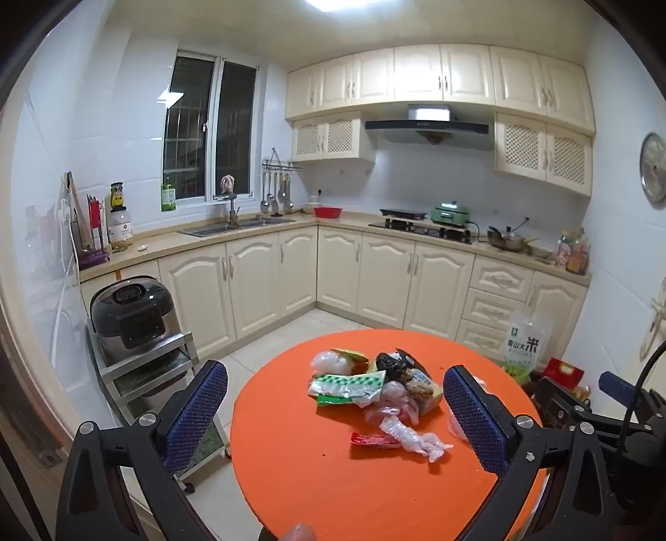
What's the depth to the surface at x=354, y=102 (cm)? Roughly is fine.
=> 156 cm.
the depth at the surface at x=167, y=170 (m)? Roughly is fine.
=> About 1.38 m.
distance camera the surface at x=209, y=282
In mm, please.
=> I'd estimate 1225 mm.
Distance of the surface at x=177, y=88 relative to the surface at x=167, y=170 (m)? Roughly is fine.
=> ~0.61 m
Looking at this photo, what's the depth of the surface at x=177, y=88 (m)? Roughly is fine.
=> 1.17 m or so.
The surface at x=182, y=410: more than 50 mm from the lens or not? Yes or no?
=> Yes
